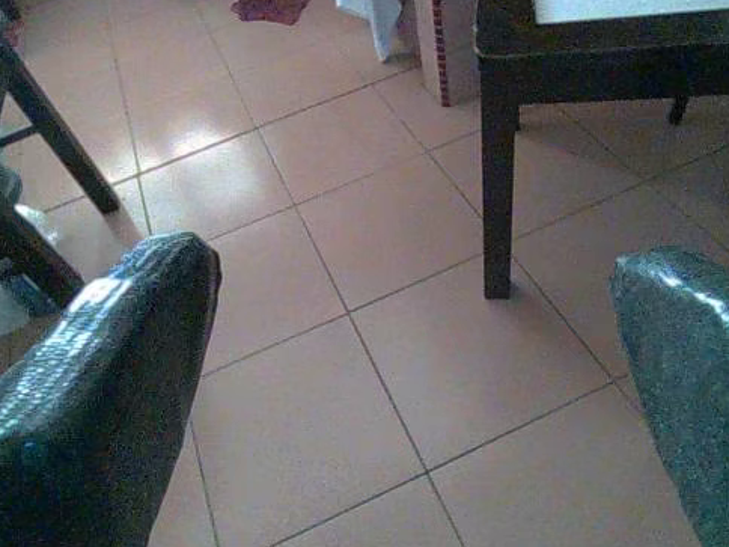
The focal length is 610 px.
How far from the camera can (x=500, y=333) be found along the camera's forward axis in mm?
871

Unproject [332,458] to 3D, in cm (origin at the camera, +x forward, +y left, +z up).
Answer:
(81.0, 4.3, -23.9)

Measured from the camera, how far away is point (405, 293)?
93.6 centimetres

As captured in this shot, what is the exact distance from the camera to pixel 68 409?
0.198 ft

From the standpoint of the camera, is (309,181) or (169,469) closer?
(169,469)

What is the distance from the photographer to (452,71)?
1.136 m

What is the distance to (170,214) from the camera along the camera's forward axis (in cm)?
114.2

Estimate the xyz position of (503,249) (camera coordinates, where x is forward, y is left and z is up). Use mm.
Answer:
(822, -186, 33)

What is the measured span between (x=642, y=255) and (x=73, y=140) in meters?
1.135

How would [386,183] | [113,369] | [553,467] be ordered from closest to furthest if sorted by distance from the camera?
[113,369] < [553,467] < [386,183]

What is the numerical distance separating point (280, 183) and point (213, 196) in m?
0.134

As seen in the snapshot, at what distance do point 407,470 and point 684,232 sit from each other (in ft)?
1.751

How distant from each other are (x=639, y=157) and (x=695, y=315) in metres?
1.044

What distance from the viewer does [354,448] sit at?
812 millimetres

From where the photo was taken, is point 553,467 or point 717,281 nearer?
point 717,281

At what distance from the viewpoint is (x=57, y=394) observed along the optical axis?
6.1 centimetres

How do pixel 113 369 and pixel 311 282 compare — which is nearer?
pixel 113 369

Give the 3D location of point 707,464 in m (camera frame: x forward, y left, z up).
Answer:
(0.078, -0.042, -0.024)

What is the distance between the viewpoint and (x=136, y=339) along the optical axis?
0.072 metres

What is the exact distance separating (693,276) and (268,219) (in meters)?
1.029

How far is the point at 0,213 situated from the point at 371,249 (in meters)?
0.531

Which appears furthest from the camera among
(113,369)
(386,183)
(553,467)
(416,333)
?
(386,183)

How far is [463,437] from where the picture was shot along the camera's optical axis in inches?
31.35
